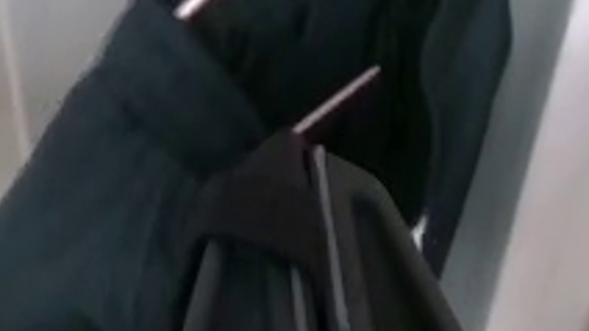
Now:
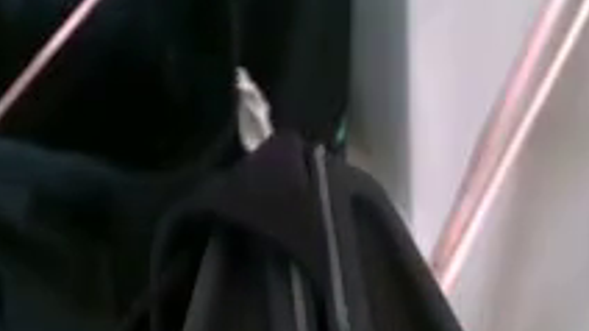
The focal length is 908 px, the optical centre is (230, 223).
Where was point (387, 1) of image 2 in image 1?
[512, 188]
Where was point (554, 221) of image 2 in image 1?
out of view
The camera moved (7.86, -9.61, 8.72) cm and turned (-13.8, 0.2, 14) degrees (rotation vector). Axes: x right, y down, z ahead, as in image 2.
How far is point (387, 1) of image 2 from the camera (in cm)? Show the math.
Match in image 1: (512, 188)
Lens distortion: small
Without the rotation = (512, 188) rotated by (13.8, -0.2, -14) degrees = (477, -107)
Shift in y = -107 − 1 = -108 px
Pixels from centre = -107 − 223 = -330 px
Depth = (focal length × move down − pixels from centre × move ahead) / shift = (908 × (-9.61) − (-330) × 8.72) / (-108) = (-8725.88 − (-2877.6)) / (-108) = -5848.28 / (-108) = 54.2 cm
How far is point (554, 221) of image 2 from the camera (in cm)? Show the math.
Match in image 1: out of view, so can't triangulate
Depth by eye ≈ 78.7 cm
